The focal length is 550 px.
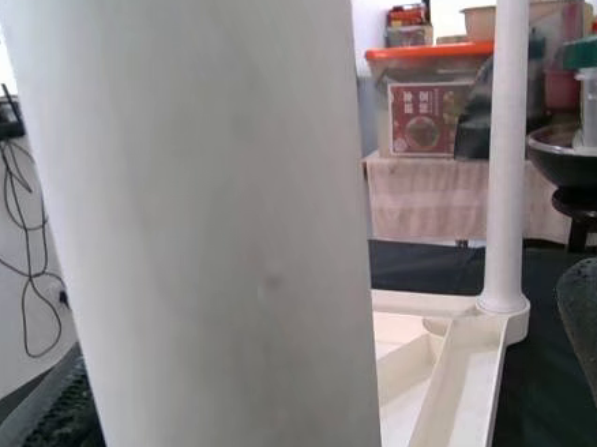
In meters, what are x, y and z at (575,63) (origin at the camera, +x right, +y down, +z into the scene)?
(0.492, -0.285, 0.944)

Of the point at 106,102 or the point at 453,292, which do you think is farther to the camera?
the point at 453,292

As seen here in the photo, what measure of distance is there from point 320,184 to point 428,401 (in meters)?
0.404

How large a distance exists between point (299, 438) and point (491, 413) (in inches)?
14.66

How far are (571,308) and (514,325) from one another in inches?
17.41

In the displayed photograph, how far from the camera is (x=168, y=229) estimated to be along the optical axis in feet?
0.186

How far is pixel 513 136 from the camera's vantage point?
0.439 metres

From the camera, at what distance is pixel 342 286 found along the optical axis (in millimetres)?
63

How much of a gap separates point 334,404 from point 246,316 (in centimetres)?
1.5

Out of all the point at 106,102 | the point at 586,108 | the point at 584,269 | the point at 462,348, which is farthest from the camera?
the point at 586,108

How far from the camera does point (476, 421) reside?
0.399 meters

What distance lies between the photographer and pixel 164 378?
0.059 meters

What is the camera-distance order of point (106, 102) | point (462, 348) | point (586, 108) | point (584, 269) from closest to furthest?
point (106, 102) < point (584, 269) < point (462, 348) < point (586, 108)

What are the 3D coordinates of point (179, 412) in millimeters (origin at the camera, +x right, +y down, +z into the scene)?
(-12, 20, 59)

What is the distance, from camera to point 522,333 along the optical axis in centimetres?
51.4

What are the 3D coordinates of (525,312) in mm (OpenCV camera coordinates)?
(214, 84, 505)

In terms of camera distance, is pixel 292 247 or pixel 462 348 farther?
pixel 462 348

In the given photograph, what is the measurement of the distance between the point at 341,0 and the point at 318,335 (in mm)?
38

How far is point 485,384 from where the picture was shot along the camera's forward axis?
0.437 m

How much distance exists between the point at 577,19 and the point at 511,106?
0.981m

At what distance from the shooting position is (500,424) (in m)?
0.425

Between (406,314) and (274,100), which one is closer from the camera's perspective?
(274,100)

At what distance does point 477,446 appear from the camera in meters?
0.376
